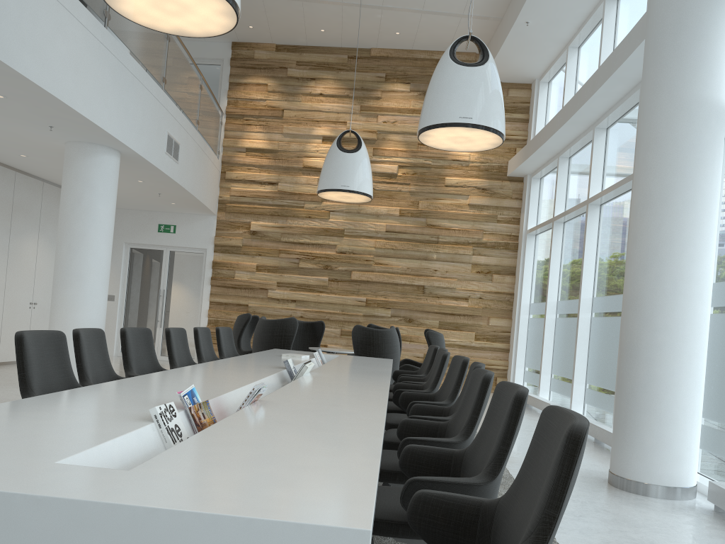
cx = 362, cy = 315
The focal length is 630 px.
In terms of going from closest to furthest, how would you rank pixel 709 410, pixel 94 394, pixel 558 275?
pixel 94 394 < pixel 709 410 < pixel 558 275

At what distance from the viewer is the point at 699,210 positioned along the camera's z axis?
493cm

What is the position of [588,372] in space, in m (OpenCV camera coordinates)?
(3.18, 0.80, 8.84)

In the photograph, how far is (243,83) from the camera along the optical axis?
12968 millimetres

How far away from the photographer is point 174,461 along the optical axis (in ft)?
5.83

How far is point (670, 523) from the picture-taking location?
4252mm

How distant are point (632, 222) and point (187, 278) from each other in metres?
9.84

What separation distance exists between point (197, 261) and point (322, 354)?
22.0 ft

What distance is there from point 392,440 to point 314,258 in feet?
29.5

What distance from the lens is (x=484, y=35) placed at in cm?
1172

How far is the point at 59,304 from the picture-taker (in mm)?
7779

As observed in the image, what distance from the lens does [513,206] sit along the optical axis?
1237 centimetres

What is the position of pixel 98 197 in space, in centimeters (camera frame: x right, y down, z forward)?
(-330, -148, 786)

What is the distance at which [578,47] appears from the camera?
34.5 ft

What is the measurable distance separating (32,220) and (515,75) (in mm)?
9075

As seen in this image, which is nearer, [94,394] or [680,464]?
[94,394]

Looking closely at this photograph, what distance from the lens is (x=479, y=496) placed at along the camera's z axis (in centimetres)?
235

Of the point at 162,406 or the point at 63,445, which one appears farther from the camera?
the point at 162,406

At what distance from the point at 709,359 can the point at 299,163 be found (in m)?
9.09

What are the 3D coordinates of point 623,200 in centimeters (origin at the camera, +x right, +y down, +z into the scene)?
(336, -148, 809)

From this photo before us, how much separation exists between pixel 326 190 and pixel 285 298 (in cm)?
376

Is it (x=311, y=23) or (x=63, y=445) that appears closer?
(x=63, y=445)

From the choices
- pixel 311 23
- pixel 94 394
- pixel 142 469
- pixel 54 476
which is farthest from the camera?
pixel 311 23
